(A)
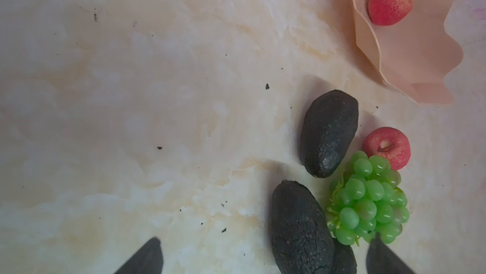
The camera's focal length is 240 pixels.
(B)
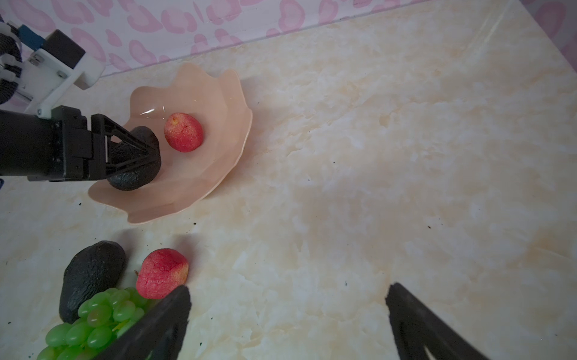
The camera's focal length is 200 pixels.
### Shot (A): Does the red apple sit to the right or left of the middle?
right

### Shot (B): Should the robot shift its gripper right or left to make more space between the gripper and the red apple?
right

